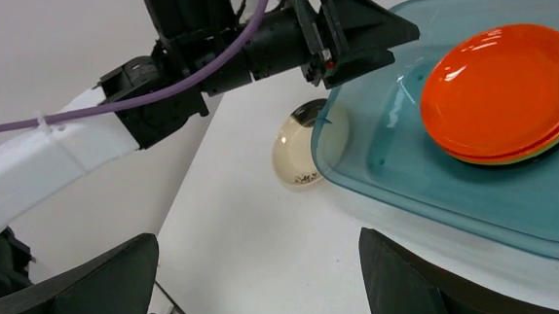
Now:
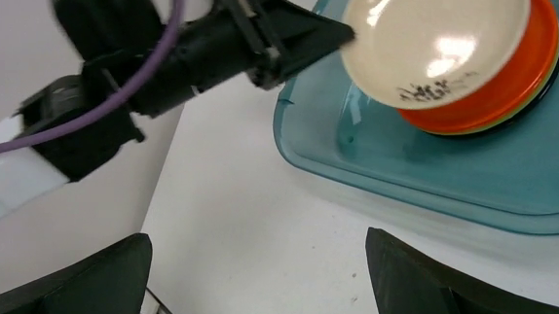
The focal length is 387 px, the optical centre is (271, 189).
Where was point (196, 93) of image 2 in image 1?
moved
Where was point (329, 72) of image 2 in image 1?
[363, 96]
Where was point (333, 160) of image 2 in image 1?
[362, 179]
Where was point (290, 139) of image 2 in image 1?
[325, 155]
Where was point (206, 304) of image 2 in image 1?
[223, 308]
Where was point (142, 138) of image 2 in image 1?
moved
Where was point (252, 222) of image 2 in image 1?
[276, 231]
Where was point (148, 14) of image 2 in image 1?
moved
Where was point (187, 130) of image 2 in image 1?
[214, 139]
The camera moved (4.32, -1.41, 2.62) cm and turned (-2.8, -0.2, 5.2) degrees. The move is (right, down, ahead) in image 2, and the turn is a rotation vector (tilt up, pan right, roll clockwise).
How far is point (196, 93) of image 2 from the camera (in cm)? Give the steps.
In image 1: it moved, so can't triangulate
Depth ≈ 34.0 cm
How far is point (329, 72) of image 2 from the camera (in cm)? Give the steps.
In image 1: (363, 96)
Lens distortion: small
Without the rotation = (363, 96) rotated by (2.8, 0.2, -5.2) degrees = (356, 67)
Disparity in x = 356 - 329 = 27 px
Pixels from centre = 356 - 271 = 85 px
Depth = (focal length · move right - pixels from centre · move ahead) / disparity = (387 · 4.32 - 85 · 2.62) / 27 = (1671.84 - 222.7) / 27 = 1449.14 / 27 = 53.7 cm
